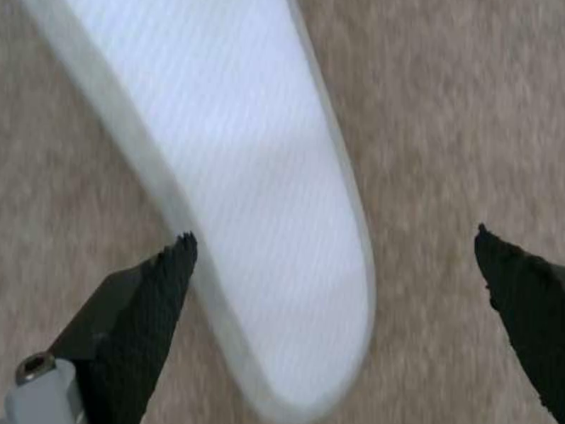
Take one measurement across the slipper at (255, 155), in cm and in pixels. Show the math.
True size ≈ 9.1 cm
Edges: (160, 209), (333, 112)
Size in the image = √((333 - 160)² + (209 - 112)²) = 198 px
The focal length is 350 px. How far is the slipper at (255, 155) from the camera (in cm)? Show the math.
Depth = focal length · true size / size in the image = 350 · 9.1 / 198 = 16.1 cm
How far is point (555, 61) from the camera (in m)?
0.228
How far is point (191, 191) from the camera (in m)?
0.135
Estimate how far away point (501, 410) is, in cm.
21.4
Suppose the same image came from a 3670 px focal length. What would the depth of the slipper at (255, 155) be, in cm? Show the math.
Depth = focal length · true size / size in the image = 3670 · 9.1 / 198 = 168.7 cm
